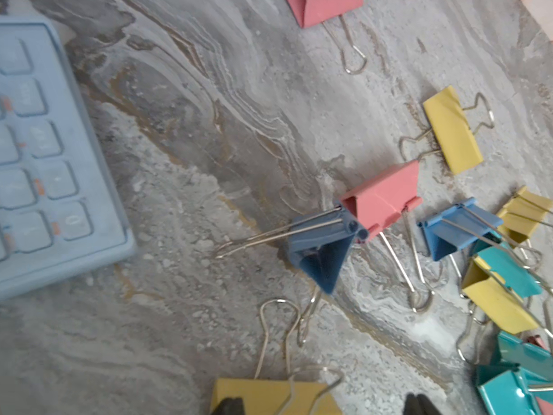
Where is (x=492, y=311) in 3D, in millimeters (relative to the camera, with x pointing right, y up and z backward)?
(137, -62, -169)

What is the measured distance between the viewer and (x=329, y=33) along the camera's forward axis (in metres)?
0.180

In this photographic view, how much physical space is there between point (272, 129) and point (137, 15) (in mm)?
69

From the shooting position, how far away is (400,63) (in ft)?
0.650

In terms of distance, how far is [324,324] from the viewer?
14.0 cm

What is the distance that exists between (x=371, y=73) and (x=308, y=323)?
144 mm

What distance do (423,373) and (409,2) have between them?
0.232 metres

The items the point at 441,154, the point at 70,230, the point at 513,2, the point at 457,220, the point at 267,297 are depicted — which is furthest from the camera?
the point at 513,2

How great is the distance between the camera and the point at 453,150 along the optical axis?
185mm

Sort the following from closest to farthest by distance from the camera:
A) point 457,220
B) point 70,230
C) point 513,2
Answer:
point 70,230 → point 457,220 → point 513,2

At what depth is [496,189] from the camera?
8.22 inches

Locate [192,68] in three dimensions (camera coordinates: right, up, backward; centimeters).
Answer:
(-3.5, 5.7, -14.8)

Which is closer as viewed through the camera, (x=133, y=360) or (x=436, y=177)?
(x=133, y=360)

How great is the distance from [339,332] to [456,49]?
0.219 meters

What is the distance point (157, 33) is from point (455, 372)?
22.5cm

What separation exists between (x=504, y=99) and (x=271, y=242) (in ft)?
0.787

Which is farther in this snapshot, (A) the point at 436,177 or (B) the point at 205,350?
(A) the point at 436,177

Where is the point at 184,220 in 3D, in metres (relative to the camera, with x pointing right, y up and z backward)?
(-0.036, -0.006, -0.131)

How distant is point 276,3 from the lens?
17.2 centimetres

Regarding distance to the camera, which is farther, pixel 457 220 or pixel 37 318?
pixel 457 220

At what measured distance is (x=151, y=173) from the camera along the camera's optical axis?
0.432 ft

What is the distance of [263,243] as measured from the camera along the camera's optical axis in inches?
5.50

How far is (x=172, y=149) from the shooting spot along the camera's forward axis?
13.6 cm
